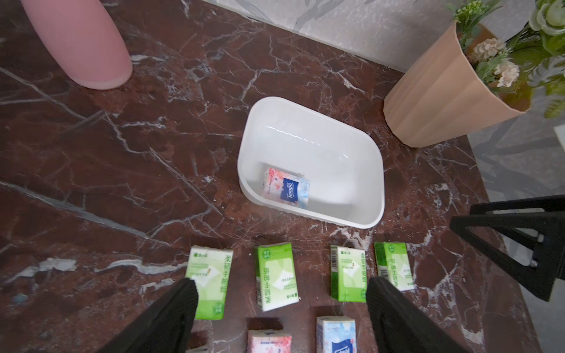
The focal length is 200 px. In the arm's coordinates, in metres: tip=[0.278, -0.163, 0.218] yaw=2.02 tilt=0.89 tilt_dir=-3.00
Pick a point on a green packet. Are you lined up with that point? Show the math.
Green packet: at (209, 266)
Spot straight below the gripper: (232, 268)
Error right in the image ≈ -0.029 m
Error up in the image ≈ 0.003 m
Image right, in the arm's axes = (cos(yaw), sin(yaw)) = (cos(2.02), sin(2.02)) = (-0.434, 0.901)
Image up, in the arm's axes = (-sin(yaw), cos(yaw)) = (-0.901, -0.434)
Move = error right × image right + error up × image up = -0.029 × (-0.434, 0.901) + 0.003 × (-0.901, -0.434) = (0.010, -0.027) m
Goal = tip + move = (0.278, -0.163) + (0.010, -0.027) = (0.288, -0.190) m
Length of the move = √(0.010² + (-0.027)²) = 0.029 m
Lined up (within 0.02 m)? 0.029 ≥ 0.02, so no
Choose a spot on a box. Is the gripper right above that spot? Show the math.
Box: at (277, 291)
Spot straight below the gripper: (232, 268)
Error right in the image ≈ 0.062 m
Error up in the image ≈ -0.026 m
Image right, in the arm's axes = (cos(yaw), sin(yaw)) = (cos(2.02), sin(2.02)) = (-0.434, 0.901)
Image up, in the arm's axes = (-sin(yaw), cos(yaw)) = (-0.901, -0.434)
Move = error right × image right + error up × image up = 0.062 × (-0.434, 0.901) + (-0.026) × (-0.901, -0.434) = (-0.003, 0.067) m
Goal = tip + move = (0.278, -0.163) + (-0.003, 0.067) = (0.275, -0.096) m
Length of the move = √((-0.003)² + 0.067²) = 0.067 m
Lined up (within 0.02 m)? 0.067 ≥ 0.02, so no
